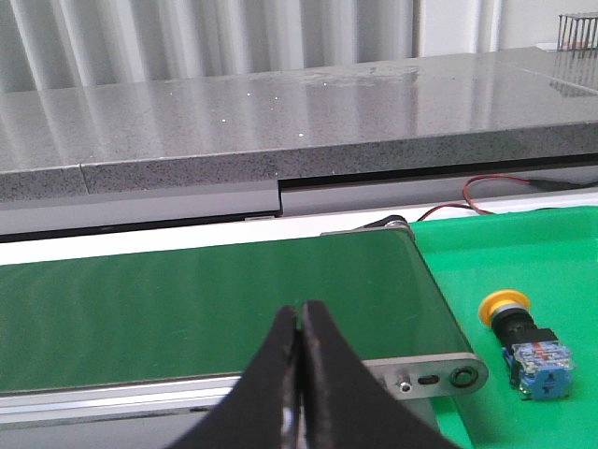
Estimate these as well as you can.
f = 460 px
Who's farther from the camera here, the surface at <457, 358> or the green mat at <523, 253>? green mat at <523, 253>
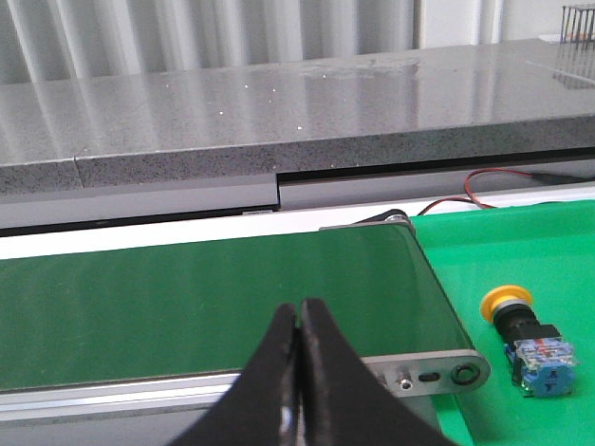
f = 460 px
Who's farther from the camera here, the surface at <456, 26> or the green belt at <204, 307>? surface at <456, 26>
